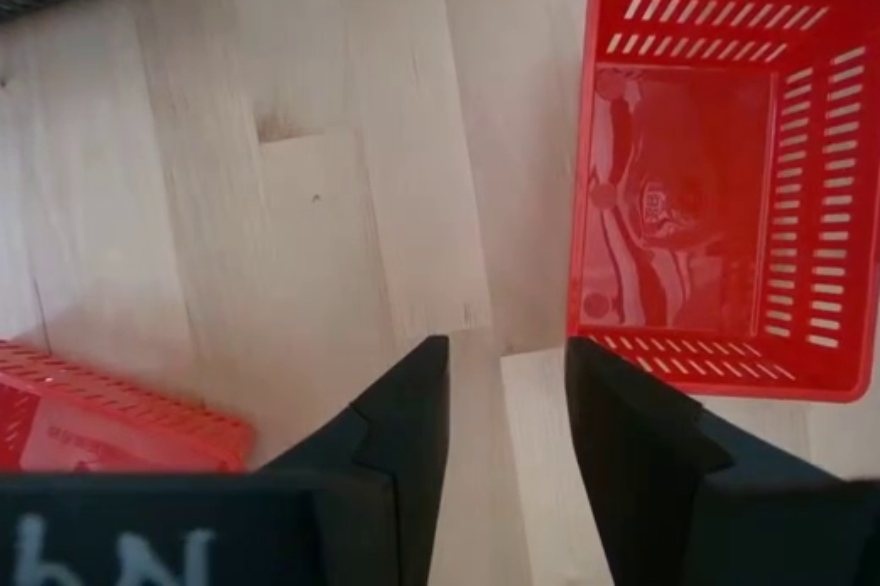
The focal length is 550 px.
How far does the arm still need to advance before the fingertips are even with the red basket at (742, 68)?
about 6.9 inches
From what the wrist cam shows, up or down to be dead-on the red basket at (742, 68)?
up
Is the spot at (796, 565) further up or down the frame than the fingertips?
down
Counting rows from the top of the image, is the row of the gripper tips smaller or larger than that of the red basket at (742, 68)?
larger
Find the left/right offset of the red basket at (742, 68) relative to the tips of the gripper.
4.7 inches to the right
